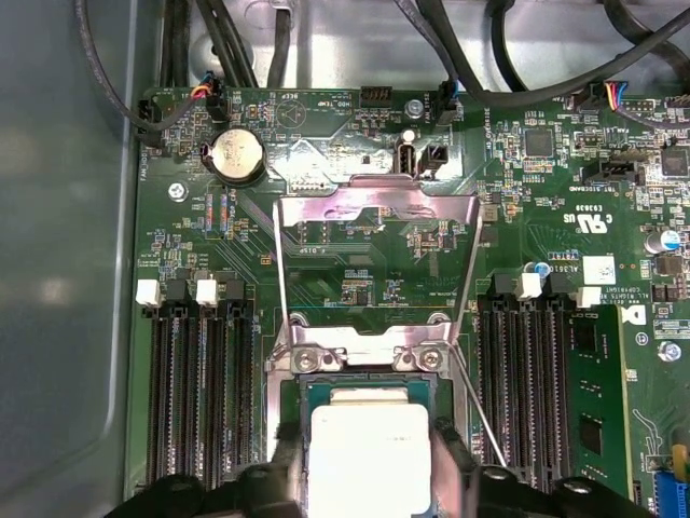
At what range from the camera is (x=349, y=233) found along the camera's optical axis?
170 mm

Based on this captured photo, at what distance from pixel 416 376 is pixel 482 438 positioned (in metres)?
0.035

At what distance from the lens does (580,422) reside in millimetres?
153

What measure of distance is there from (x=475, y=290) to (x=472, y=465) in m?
0.070

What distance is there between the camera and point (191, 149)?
17.1 centimetres

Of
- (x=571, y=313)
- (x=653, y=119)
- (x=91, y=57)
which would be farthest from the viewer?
(x=653, y=119)

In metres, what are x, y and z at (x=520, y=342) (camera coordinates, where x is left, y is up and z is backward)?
(-0.068, -0.030, -0.163)

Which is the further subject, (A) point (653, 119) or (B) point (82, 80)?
(A) point (653, 119)

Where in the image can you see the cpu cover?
(377, 195)

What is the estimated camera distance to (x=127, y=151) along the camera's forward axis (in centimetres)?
16.4

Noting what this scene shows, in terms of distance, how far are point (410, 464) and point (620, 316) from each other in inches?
3.42

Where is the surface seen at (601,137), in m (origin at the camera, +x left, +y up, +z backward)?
(-0.108, 0.053, -0.178)

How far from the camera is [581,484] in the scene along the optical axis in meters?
0.100

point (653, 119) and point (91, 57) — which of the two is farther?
point (653, 119)

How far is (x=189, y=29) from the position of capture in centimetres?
19.4

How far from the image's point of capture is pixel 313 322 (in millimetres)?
165

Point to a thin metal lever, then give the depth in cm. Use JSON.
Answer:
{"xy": [494, 441], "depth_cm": 16.0}

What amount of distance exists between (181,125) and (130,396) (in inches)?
4.20

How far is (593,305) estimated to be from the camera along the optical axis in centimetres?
14.9
